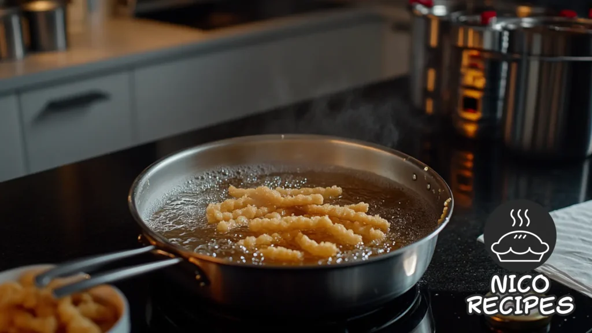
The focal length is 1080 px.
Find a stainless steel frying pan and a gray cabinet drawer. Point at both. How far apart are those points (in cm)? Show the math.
Stainless steel frying pan: pixel (288, 280), depth ≈ 89.8 cm
Gray cabinet drawer: pixel (254, 78), depth ≈ 212.4 cm
Offset in the image plane ≈ 27.8 cm
Depth offset = 212.4 − 89.8 = 122.6 cm
Distance = √(offset in the image plane² + depth offset²) = √(27.8² + 122.6²) = 125.7 cm
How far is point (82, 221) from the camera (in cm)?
114.6
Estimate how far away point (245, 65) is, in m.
2.090
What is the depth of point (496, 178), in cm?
129.2
